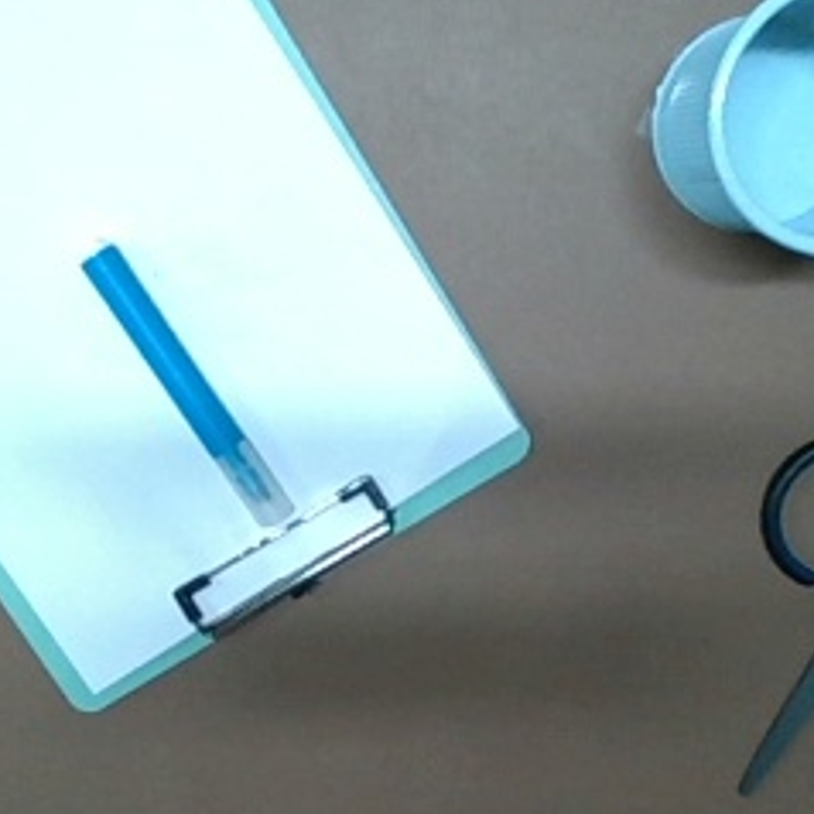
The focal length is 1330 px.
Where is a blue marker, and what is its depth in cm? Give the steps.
Location: (107, 271)
Endpoints: (97, 255), (281, 523)
Size in pixels = sqrt((281 - 97)^2 + (523 - 255)^2) = 325 px
Actual size ≈ 12.9 cm
Distance from the camera = focal length * actual size / size in pixels = 1330 * 12.9 / 325 = 52.8 cm
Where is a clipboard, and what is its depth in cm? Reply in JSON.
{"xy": [32, 73], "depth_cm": 51.2}
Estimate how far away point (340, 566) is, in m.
0.548
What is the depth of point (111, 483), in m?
0.542
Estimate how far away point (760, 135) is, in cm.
51.0
